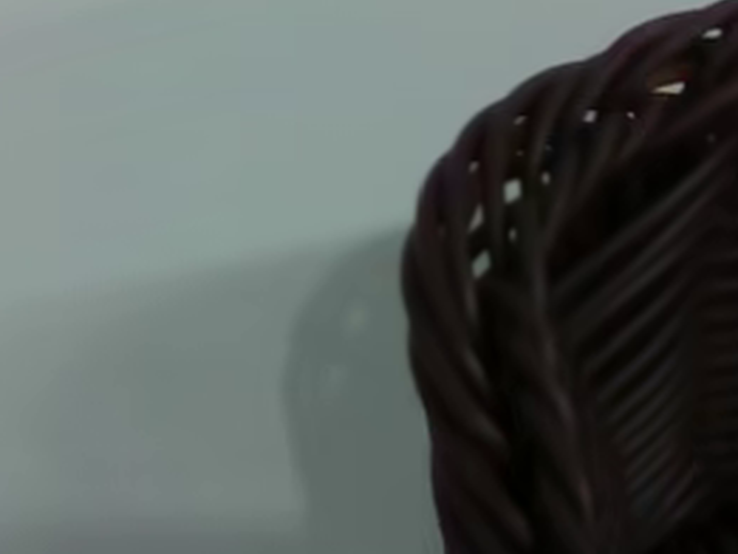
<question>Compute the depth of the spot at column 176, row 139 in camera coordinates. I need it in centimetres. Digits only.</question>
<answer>29.9</answer>
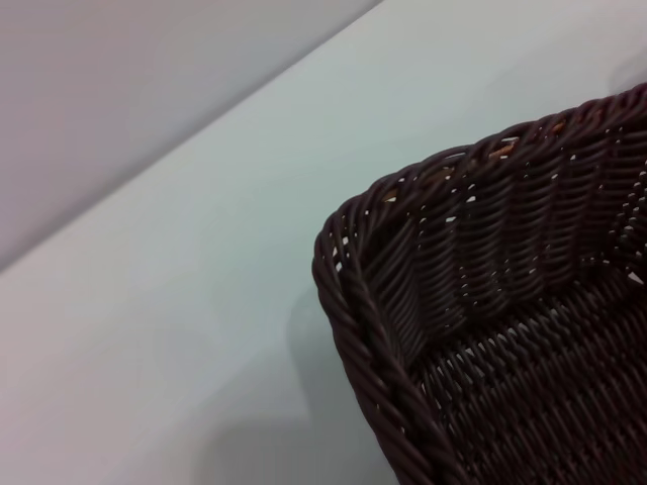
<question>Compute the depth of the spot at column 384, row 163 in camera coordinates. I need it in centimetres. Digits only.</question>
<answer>37.6</answer>
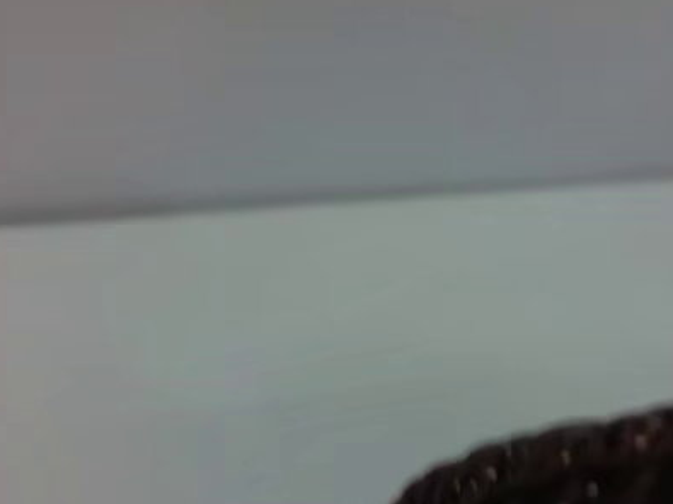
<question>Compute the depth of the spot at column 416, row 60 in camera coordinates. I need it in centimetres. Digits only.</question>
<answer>47.8</answer>
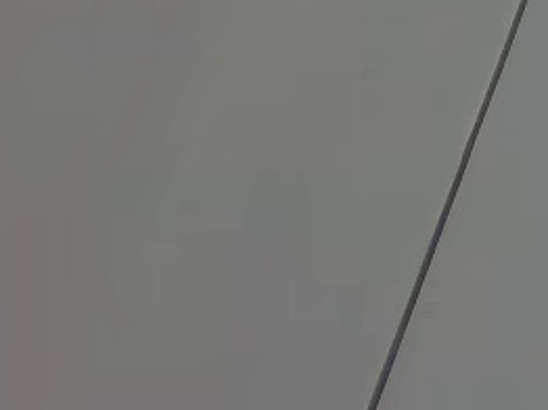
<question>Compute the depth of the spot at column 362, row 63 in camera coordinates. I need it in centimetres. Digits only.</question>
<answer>67.7</answer>
